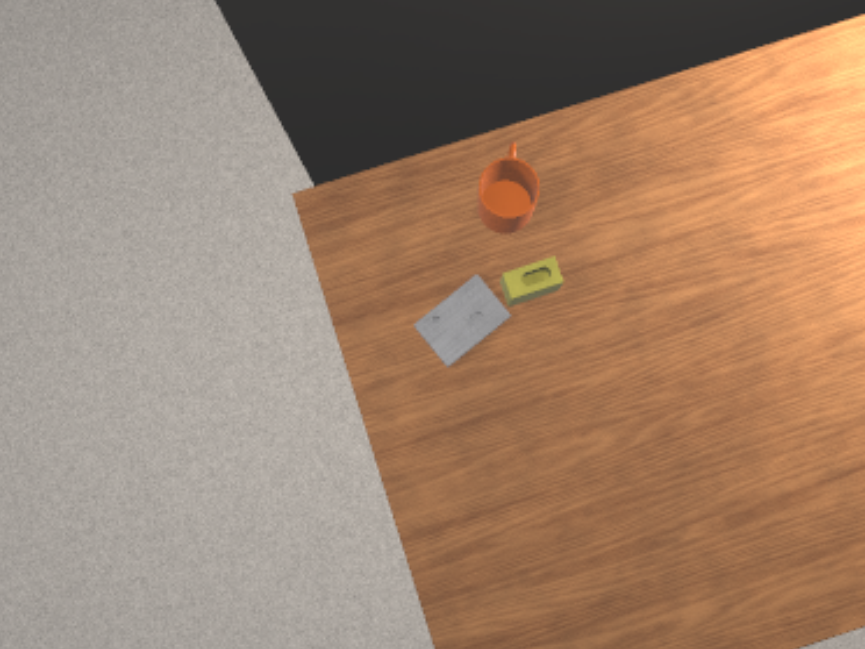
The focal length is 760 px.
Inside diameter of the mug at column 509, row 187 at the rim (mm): 79 millimetres
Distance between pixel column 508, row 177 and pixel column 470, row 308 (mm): 202 millimetres
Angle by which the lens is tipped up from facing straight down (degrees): 9 deg
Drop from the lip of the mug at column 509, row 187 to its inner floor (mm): 81 millimetres
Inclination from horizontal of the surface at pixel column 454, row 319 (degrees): 1 deg
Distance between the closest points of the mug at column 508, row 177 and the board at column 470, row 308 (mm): 71 millimetres
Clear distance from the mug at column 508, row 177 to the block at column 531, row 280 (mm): 64 millimetres
